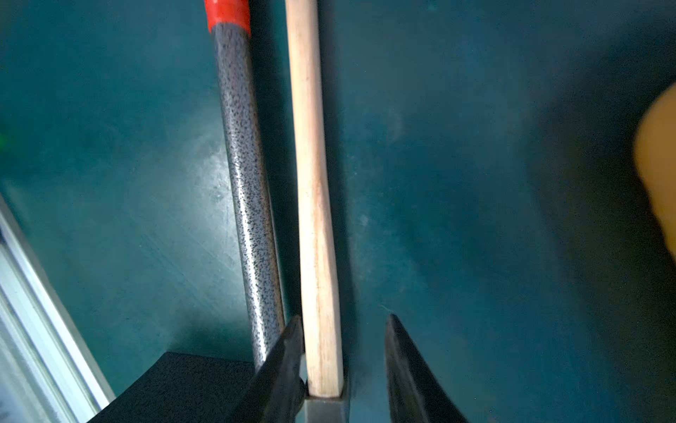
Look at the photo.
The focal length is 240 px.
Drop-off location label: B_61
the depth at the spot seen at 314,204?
14.6 cm
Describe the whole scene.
Two long rods lie side by side on a dark teal surface, one of pale wood and the other speckled grey with a red end. Black gripper parts show at the bottom, and part of a rounded orange object is at the right edge. A whitish ridged strip runs along the lower left.
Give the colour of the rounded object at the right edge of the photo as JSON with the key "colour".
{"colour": "orange"}
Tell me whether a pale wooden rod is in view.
Yes, a pale wooden rod is in view.
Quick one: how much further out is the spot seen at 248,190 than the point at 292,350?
7.0 cm
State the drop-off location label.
The drop-off location label is B_61.
